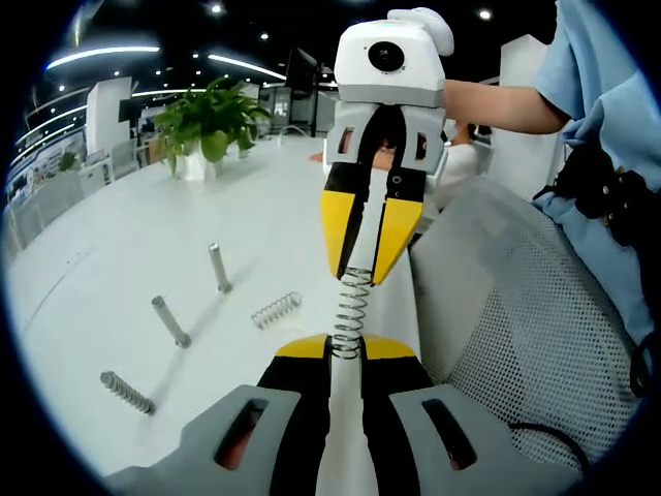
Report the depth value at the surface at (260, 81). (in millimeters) That's 4499 millimeters.
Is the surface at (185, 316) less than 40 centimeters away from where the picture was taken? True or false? true
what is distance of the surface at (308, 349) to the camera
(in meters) It's about 0.091 meters away.
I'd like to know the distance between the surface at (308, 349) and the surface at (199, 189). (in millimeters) My estimate is 560 millimeters.
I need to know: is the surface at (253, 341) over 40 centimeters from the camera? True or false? false
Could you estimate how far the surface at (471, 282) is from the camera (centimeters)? Maybe 20.7 centimeters.
